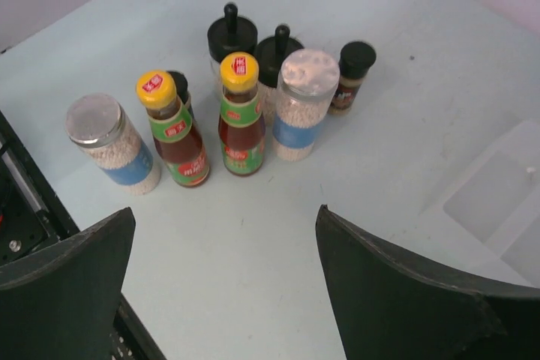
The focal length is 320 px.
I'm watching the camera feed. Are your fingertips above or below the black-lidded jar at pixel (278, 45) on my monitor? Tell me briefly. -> In the 2D image, the fingertips are below the black-lidded jar at pixel (278, 45).
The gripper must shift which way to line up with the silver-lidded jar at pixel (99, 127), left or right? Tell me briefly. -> Left, that's it.
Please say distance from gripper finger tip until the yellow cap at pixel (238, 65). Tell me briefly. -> 16.6 cm, roughly.
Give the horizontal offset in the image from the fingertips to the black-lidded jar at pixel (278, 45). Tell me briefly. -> It's 5.9 cm right.
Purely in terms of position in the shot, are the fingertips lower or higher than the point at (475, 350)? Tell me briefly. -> The fingertips are higher in the shot.
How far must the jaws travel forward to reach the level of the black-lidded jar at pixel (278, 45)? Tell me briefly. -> 25.9 cm.
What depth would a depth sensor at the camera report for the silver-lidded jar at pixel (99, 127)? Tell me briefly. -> That's 30.5 cm.
